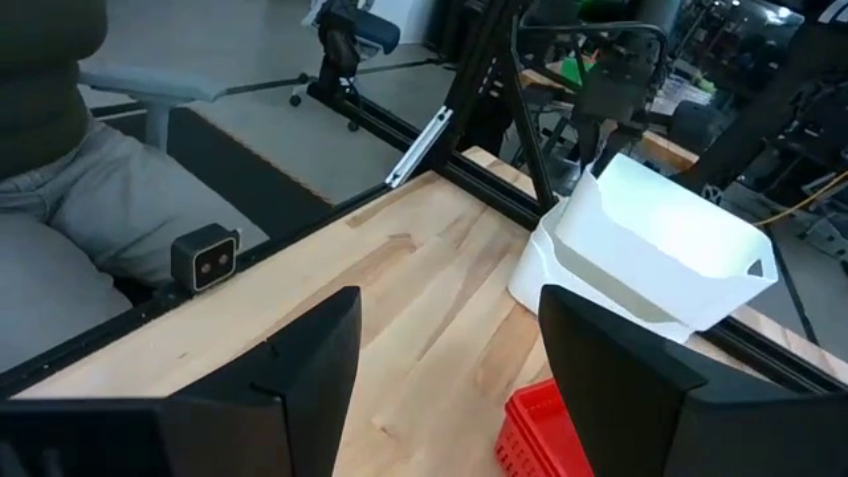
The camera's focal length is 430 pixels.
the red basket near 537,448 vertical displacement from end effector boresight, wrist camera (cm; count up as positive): -19
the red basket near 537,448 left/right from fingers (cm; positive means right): 7
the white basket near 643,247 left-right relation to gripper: right
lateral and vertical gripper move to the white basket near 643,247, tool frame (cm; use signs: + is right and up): 20, -10
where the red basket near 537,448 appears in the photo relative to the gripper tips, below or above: below
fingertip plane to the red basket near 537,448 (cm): 14
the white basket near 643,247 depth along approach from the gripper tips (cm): 29
